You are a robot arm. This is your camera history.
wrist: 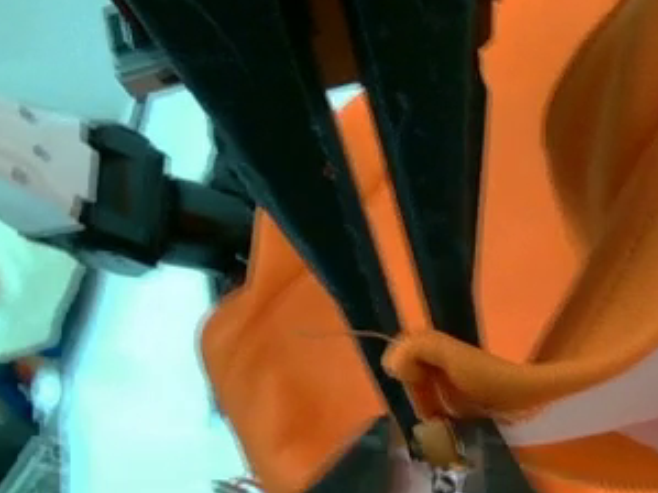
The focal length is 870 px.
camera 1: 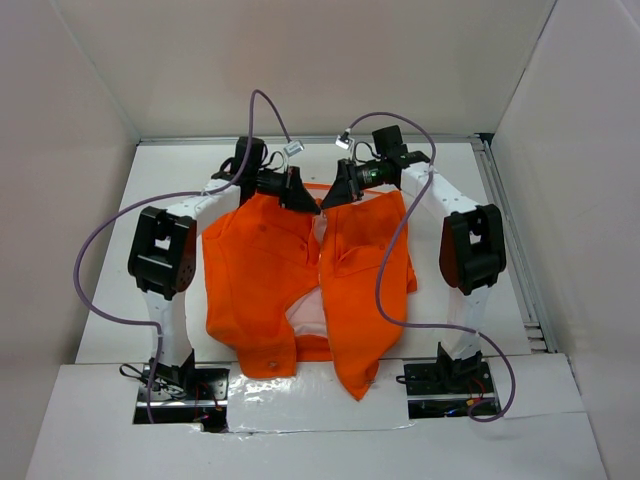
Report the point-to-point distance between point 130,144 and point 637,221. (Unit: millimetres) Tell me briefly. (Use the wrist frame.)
It comes to 477 millimeters.
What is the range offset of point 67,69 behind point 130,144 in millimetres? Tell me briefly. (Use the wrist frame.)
Roughly 317 millimeters.
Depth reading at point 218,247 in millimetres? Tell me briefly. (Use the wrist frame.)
The camera is 625 millimeters from point 218,247.
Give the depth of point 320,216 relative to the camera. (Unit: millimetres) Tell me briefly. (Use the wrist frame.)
I'd estimate 140 millimeters.
